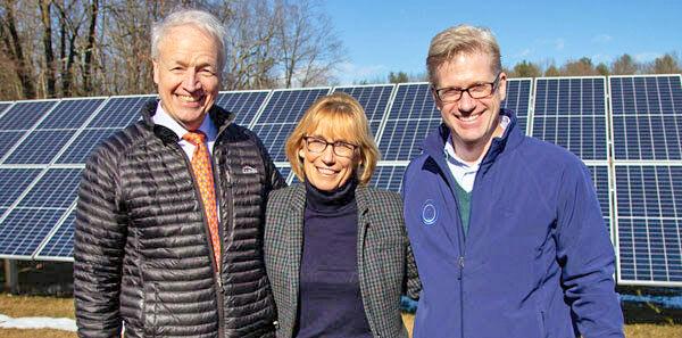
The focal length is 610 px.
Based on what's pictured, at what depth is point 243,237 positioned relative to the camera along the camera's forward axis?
9.55 ft

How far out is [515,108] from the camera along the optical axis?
362 inches

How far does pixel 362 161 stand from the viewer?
10.3 feet

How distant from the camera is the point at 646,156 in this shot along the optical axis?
7.89 metres

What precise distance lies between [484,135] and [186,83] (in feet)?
4.37

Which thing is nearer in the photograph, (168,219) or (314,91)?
(168,219)

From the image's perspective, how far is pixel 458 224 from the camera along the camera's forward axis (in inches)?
103

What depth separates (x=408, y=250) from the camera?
3.05 metres

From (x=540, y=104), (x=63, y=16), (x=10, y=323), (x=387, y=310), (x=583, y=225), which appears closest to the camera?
(x=583, y=225)

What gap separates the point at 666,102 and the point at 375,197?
293 inches

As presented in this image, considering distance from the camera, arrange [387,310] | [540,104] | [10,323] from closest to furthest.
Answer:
[387,310]
[10,323]
[540,104]

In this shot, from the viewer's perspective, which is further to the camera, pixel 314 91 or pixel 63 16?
pixel 63 16

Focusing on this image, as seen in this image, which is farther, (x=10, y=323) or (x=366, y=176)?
(x=10, y=323)

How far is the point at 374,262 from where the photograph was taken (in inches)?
115

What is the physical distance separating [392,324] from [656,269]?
4652 mm

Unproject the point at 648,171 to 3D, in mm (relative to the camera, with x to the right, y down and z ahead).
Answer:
(3862, 29, 7656)

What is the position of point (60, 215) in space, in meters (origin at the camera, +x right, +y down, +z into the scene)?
(-3.92, 0.65, 8.53)

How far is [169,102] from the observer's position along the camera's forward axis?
2791 mm

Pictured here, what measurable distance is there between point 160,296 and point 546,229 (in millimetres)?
1692

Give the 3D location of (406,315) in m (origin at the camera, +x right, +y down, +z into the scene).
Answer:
(0.85, 1.90, 7.91)

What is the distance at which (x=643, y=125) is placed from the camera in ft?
27.7

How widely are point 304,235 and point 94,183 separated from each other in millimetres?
993

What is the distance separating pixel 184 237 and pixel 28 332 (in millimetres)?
5818
